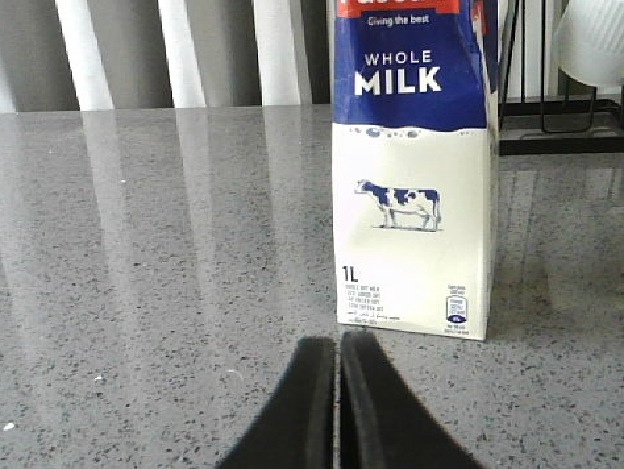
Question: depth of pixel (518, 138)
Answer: around 21.8 inches

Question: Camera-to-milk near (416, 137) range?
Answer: around 10.6 inches

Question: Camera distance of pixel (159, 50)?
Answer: around 31.7 inches

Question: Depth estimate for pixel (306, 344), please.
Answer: around 4.3 inches

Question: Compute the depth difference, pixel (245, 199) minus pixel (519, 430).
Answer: around 9.7 inches

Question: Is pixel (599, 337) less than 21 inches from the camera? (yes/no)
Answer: yes

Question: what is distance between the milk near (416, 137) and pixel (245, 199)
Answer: around 10.0 inches

